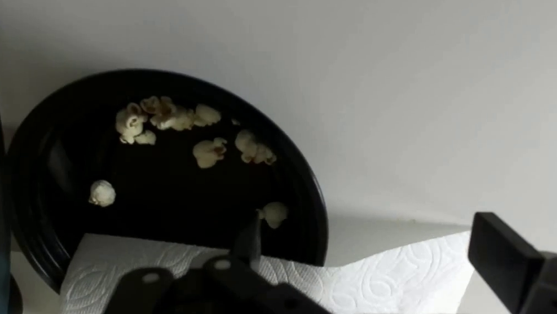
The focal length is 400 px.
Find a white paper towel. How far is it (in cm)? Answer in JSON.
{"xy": [407, 282], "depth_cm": 26.5}
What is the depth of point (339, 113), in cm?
23.7
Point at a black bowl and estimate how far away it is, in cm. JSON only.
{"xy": [187, 205], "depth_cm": 26.9}
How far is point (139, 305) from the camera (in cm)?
9.6
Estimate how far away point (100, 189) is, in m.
0.26
